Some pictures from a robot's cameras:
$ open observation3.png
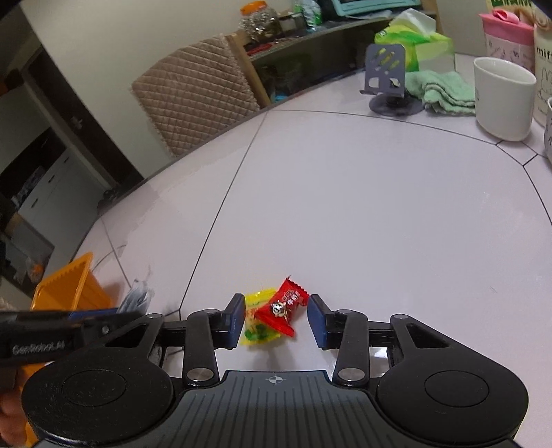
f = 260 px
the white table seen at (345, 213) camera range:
9.2 inches
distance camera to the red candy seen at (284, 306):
7.1 inches
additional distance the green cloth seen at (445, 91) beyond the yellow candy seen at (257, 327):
2.4 inches
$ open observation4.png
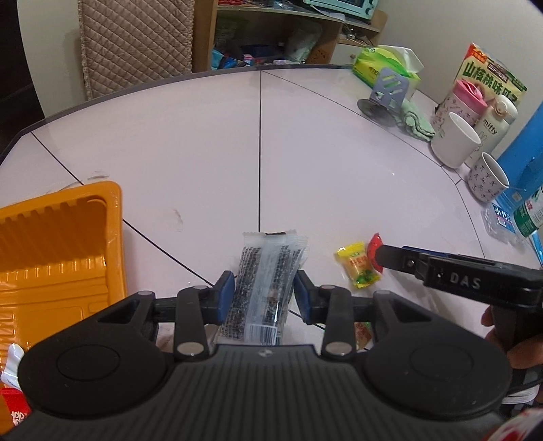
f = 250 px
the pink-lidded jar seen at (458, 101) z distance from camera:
14.8 inches
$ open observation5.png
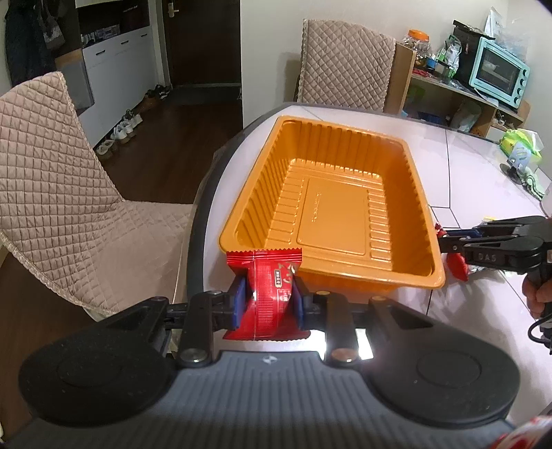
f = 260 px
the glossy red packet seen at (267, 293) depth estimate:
5.5 inches
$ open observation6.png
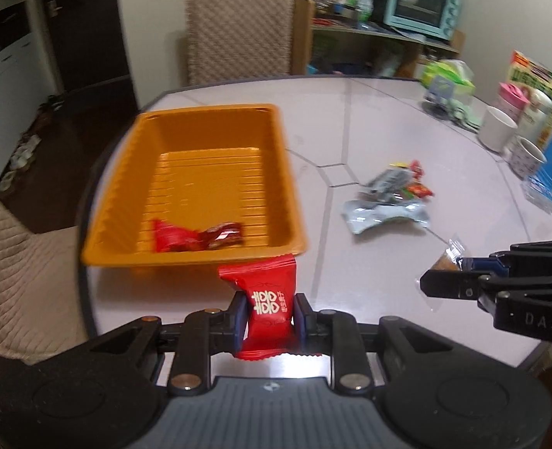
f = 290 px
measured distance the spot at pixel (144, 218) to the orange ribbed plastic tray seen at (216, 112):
7.4 inches
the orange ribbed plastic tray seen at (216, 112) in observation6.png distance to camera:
15.9 inches
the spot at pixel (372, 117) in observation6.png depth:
21.7 inches
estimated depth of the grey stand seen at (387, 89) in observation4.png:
14.7 inches
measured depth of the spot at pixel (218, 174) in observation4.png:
10.8 inches
